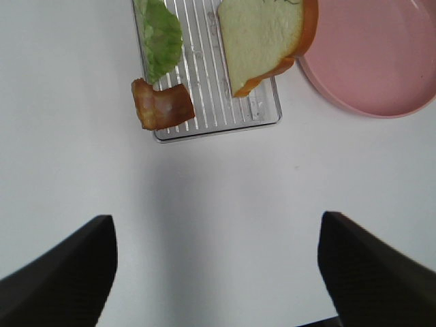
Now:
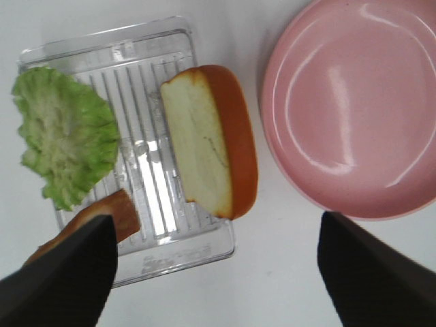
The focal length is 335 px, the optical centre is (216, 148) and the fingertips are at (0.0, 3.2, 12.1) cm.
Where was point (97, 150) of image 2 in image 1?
[166, 49]
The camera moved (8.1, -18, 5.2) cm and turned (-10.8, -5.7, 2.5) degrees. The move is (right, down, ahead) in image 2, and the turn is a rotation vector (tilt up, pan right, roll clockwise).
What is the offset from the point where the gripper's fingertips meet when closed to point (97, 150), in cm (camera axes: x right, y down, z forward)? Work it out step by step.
In image 1: (166, 49)
Lens distortion: small
Without the rotation = (166, 49) rotated by (10.8, 5.7, -2.5) degrees = (191, -21)
Parallax in y = -21 − 150 = -171 px
Pixels from centre = -21 − 148 = -169 px
Depth = (focal length × move down − pixels from centre × move ahead) / parallax = (335 × (-18) − (-169) × 5.2) / (-171) = (-6030 − (-878.8)) / (-171) = -5151.2 / (-171) = 30.1 cm
Right of the camera = (x − centre x) × depth / focal length = (97 − 216) × 30.1 / 335 = -10.7 cm
Down from the camera = (y − centre y) × depth / focal length = (150 − 148) × 30.1 / 335 = 0.2 cm
From the fingertips = (right, down, depth) − fingertips = (-10.7, 0.2, 30.1) − (0.0, 3.2, 12.1) = (-10.7, -3.0, 18.0) cm
Would closing now pinch that exact spot? no
